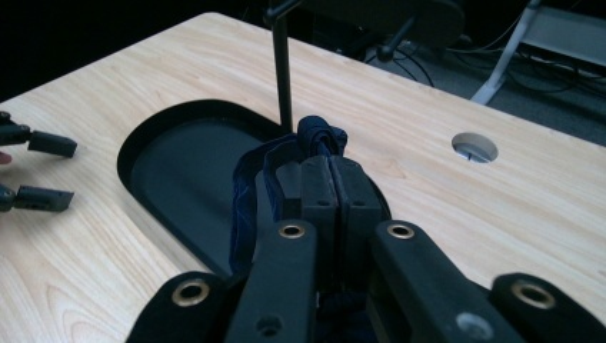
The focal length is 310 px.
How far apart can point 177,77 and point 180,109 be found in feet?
0.401

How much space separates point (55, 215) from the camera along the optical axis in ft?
1.001

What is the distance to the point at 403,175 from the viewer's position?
0.327 metres

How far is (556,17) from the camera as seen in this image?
120.6 cm

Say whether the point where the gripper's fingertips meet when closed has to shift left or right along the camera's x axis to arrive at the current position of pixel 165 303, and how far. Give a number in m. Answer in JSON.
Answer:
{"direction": "left", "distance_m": 0.033}

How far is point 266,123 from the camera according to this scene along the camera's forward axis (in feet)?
1.135

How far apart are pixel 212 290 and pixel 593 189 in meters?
0.398

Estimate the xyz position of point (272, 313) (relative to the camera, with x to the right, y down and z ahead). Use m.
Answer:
(-0.005, 0.023, 0.050)

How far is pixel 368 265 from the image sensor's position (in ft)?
0.271

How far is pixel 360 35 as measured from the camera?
1.616 m

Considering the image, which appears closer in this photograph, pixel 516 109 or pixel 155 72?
pixel 155 72

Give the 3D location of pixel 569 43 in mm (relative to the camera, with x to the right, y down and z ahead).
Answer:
(1064, -509, 1230)

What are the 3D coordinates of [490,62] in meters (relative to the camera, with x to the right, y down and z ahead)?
(1.023, -0.593, 1.674)

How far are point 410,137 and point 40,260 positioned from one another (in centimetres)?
38.8

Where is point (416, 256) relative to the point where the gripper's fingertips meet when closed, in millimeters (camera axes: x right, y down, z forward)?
(15, 11, -49)

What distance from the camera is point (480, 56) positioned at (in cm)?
170.8

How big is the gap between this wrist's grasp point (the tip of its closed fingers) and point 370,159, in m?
0.240

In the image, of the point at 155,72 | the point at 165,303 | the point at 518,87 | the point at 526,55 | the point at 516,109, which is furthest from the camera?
the point at 526,55

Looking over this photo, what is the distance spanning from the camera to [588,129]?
4.285ft

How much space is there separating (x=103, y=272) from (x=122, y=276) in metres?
0.018

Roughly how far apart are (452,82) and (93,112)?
1.587 metres

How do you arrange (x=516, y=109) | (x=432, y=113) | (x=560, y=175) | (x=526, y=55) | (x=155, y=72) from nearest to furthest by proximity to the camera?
(x=560, y=175)
(x=432, y=113)
(x=155, y=72)
(x=516, y=109)
(x=526, y=55)

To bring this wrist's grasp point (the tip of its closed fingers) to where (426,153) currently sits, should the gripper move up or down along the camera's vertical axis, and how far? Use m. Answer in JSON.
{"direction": "up", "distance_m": 0.026}

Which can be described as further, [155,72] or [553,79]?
[553,79]

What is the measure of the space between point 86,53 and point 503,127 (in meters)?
0.880

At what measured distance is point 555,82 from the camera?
1533 millimetres
